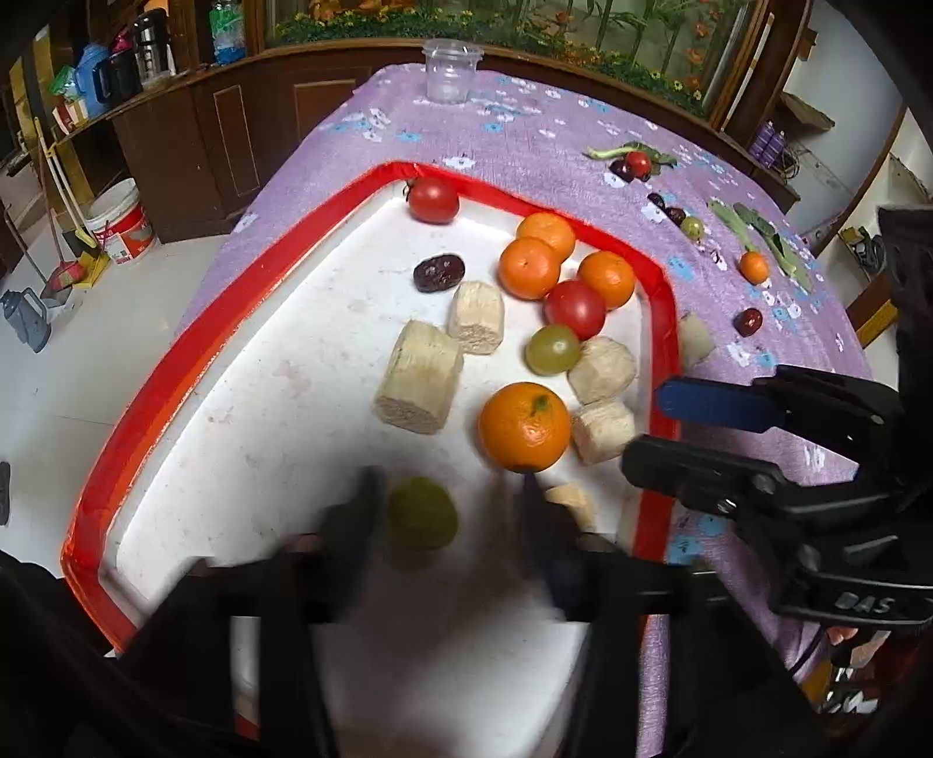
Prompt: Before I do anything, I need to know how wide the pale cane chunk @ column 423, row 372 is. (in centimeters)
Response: I'd say 2.7 cm.

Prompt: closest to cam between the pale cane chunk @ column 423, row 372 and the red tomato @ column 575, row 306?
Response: The pale cane chunk is in front.

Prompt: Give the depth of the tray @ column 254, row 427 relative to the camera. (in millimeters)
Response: I'd estimate 134 mm.

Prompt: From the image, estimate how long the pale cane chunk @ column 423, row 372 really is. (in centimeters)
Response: Around 4.0 cm, longest side.

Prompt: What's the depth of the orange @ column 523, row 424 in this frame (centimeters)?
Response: 12.0 cm from the camera.

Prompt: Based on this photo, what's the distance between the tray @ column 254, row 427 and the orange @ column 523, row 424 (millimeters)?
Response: roughly 107 mm

